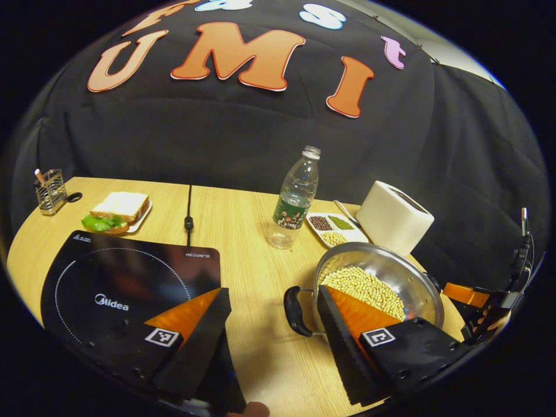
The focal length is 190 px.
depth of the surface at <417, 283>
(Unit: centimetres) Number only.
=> 27.0
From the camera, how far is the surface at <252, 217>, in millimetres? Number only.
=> 472
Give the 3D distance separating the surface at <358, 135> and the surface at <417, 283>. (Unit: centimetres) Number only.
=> 59.7
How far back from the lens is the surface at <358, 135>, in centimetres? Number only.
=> 61.4
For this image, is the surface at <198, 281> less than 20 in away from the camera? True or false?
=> True.
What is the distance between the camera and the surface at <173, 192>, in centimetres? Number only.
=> 48.2
